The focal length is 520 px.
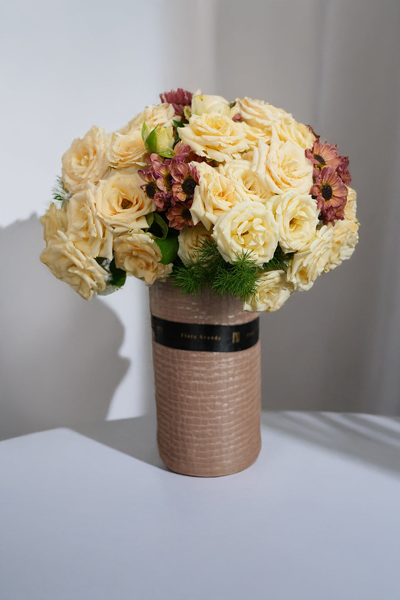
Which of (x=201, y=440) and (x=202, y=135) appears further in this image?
(x=201, y=440)

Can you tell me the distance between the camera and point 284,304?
1.46 m

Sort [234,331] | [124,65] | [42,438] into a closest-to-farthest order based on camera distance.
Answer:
[234,331] → [42,438] → [124,65]

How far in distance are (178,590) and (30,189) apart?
0.91m

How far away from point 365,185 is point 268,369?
1.88 feet

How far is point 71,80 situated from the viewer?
1183 millimetres

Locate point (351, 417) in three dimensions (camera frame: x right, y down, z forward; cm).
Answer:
(32, 25, 109)

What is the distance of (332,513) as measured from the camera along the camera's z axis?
0.76 m

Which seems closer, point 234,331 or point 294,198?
point 294,198

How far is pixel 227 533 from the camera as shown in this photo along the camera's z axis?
2.36 ft

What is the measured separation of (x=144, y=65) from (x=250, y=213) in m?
0.80

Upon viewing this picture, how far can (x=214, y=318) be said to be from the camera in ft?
2.60

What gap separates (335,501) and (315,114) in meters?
0.95

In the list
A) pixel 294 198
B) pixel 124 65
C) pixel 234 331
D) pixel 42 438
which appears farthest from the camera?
pixel 124 65

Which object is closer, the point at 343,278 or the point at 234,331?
the point at 234,331

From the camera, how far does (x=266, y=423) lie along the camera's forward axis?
107cm

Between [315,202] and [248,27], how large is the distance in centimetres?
84

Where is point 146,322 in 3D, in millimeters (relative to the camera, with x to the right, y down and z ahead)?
(-145, 61, 1399)

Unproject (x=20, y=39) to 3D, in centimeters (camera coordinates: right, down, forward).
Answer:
(-39, -56, 111)

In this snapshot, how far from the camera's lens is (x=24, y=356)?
1256 mm

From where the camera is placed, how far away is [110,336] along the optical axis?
1364 mm

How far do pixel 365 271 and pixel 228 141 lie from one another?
773 mm

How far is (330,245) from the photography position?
2.48 feet
